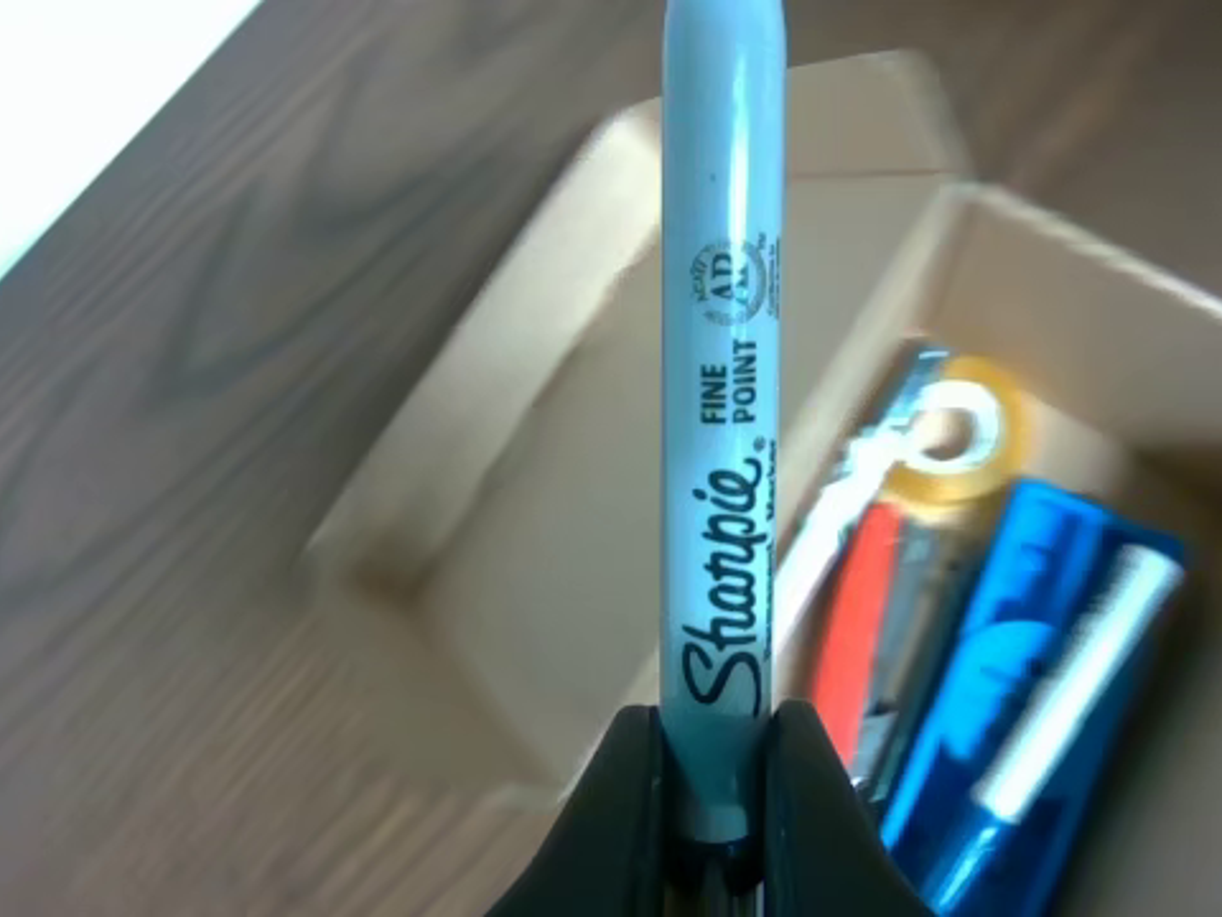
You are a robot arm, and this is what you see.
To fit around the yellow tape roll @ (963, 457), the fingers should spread 40 mm.
